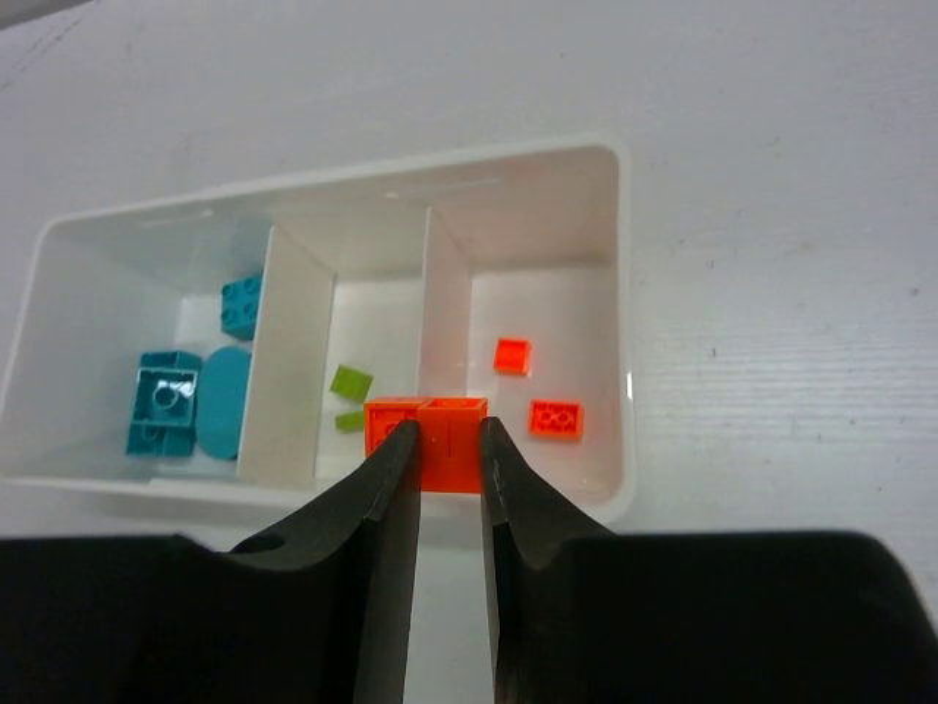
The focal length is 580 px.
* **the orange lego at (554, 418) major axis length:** 0.025 m
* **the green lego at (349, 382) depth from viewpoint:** 0.311 m
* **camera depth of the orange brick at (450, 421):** 0.145 m
